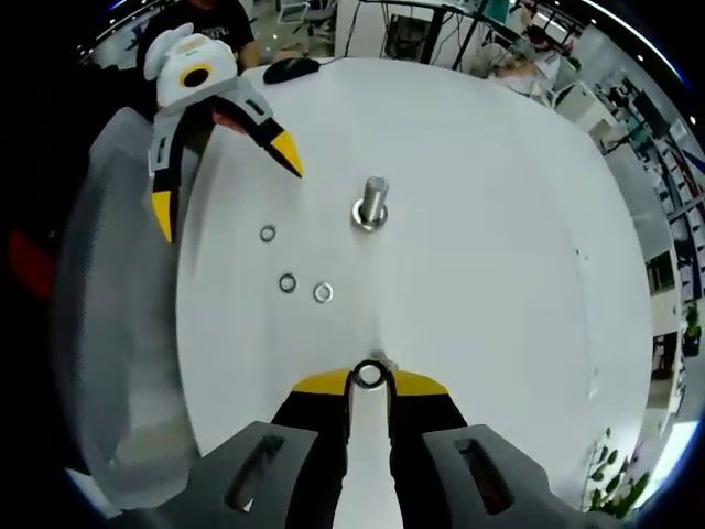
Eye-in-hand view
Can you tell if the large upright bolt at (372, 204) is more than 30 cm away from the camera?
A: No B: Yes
A
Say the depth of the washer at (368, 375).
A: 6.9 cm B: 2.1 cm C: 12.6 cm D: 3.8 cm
C
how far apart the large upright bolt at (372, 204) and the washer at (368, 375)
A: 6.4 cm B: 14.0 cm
B
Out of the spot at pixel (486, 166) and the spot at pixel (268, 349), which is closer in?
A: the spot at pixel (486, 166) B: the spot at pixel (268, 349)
B
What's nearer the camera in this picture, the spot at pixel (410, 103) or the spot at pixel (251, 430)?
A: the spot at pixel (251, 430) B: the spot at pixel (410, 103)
A
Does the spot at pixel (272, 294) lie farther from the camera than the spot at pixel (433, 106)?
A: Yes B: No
B
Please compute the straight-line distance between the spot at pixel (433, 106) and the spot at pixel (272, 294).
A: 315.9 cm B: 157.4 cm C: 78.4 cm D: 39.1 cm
D
